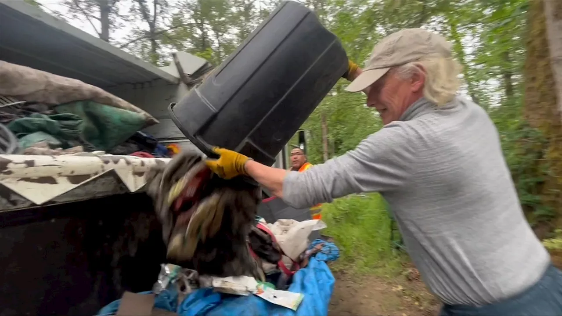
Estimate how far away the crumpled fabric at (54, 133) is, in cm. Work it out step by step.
Edge pixels: (6, 126), (80, 127)
Actual span: about 33.6 cm
Apparent span = sqrt((80 - 6)^2 + (127 - 126)^2) = 74 px
Focal length: about 370 px
Depth = focal length * actual span / apparent span = 370 * 33.6 / 74 = 168.0 cm
